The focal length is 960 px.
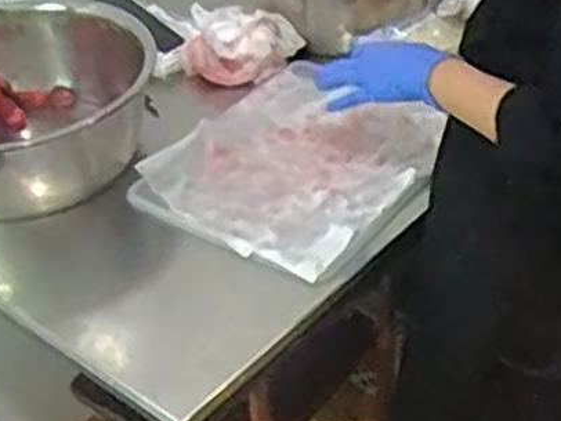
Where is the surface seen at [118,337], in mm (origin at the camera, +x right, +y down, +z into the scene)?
(-198, 157, 1197)

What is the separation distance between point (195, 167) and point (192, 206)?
2.21 inches

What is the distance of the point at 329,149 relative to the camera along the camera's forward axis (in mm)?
1116

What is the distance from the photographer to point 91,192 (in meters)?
1.070

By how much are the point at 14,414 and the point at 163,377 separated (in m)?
0.333

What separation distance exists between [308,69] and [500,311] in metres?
0.385

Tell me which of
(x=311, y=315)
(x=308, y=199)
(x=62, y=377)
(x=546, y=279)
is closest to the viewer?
(x=311, y=315)

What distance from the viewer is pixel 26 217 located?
108.2 centimetres

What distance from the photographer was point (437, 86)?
3.006ft

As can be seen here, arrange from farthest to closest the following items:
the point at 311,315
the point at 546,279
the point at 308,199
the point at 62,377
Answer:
1. the point at 62,377
2. the point at 546,279
3. the point at 308,199
4. the point at 311,315

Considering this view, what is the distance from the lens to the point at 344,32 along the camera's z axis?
1213 mm

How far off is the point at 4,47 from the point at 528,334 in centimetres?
69.9

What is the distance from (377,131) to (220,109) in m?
0.213

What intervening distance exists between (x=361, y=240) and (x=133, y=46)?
33.9 cm

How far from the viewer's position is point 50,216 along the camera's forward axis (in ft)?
3.566

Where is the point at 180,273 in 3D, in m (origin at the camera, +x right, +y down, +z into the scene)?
(-0.118, 0.076, 1.151)

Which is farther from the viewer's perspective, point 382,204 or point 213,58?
point 213,58

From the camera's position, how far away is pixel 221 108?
1.208m

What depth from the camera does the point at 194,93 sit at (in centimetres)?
123.4

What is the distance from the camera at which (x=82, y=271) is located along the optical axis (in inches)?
45.72

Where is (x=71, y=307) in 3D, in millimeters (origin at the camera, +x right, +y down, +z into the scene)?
(-253, 118, 1192)

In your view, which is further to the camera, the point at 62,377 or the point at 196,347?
the point at 62,377

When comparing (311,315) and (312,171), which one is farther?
(312,171)
